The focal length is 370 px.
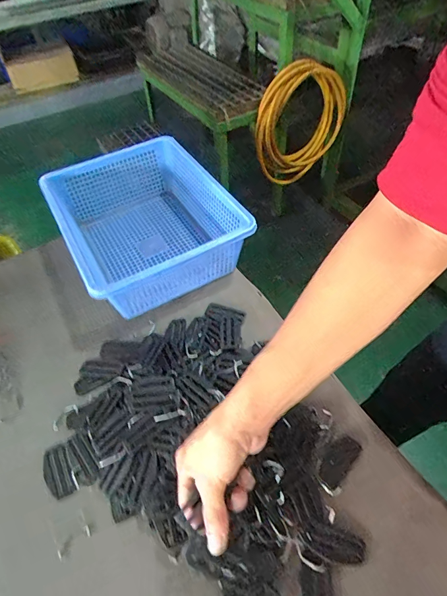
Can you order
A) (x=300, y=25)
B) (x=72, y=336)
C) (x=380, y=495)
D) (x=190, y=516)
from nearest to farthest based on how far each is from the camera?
(x=190, y=516) < (x=380, y=495) < (x=72, y=336) < (x=300, y=25)

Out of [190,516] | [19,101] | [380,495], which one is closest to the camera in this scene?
[190,516]

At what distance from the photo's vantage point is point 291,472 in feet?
1.295

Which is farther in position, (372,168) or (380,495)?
(372,168)

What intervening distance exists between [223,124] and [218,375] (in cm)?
103.2

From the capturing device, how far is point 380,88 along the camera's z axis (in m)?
1.421

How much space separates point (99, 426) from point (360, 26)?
4.803 ft

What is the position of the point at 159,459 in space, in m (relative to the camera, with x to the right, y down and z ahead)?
(-0.069, 0.174, 0.398)

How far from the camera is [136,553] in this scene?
35.8 cm

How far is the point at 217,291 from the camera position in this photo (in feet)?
1.886

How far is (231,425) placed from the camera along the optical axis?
296 mm

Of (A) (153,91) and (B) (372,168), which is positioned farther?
(A) (153,91)

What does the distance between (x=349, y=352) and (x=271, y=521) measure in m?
0.194

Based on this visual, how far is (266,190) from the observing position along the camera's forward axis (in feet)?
5.272

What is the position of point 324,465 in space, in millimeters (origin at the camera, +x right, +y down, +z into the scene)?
(110, 183, 401)

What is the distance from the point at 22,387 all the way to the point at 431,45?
5.905ft

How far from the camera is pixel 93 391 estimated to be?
0.467 m

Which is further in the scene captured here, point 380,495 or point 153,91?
point 153,91

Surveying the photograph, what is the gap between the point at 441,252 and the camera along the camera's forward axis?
283 millimetres

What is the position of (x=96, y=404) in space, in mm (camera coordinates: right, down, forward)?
(-156, 131, 455)

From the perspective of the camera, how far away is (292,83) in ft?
3.983

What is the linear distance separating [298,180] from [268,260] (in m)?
0.350

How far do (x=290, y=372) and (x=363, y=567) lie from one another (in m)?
0.210
